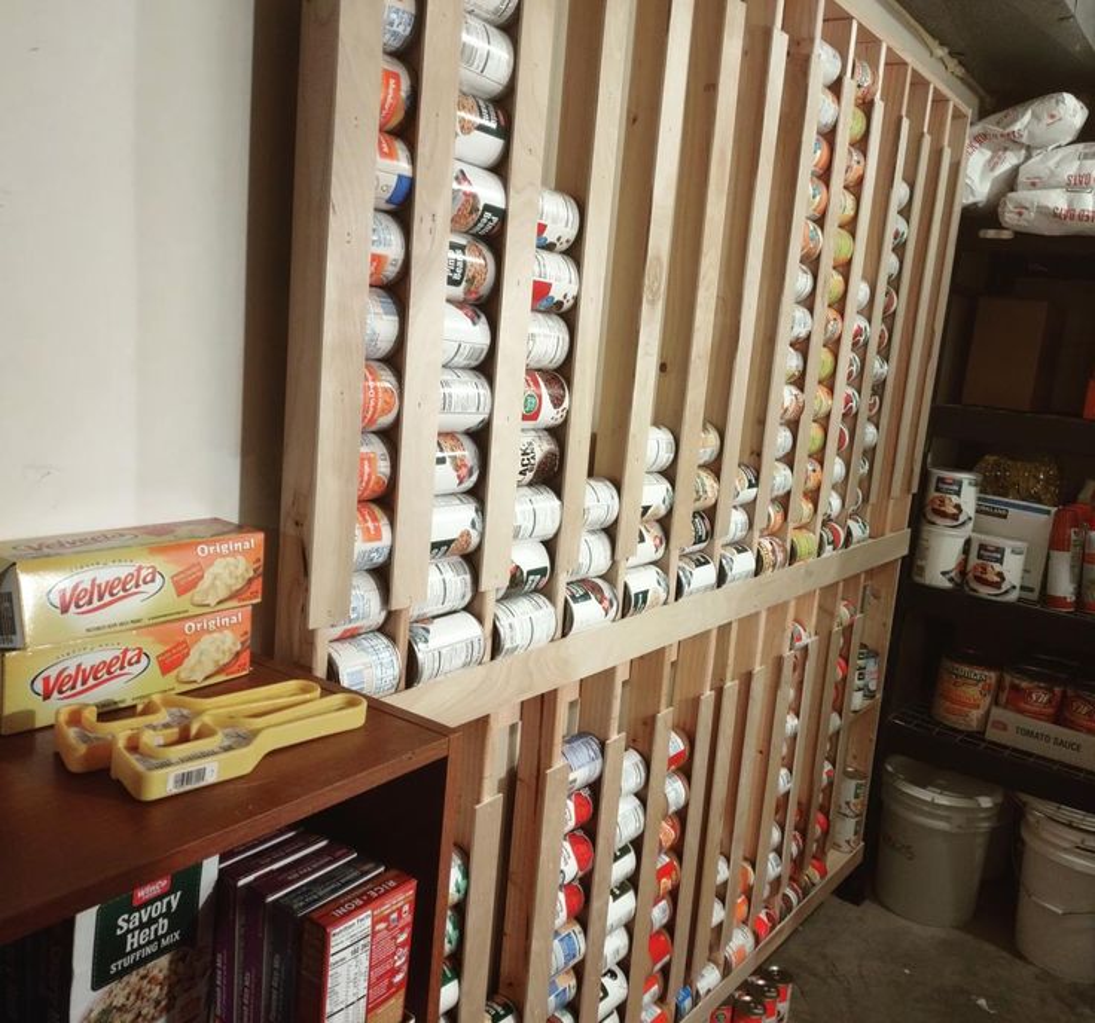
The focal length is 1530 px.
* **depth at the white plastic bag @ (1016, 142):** 3.49 metres
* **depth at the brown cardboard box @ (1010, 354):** 3.66 metres
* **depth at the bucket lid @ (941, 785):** 3.78 metres
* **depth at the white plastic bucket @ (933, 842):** 3.69 metres
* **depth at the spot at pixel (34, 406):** 2.11 metres
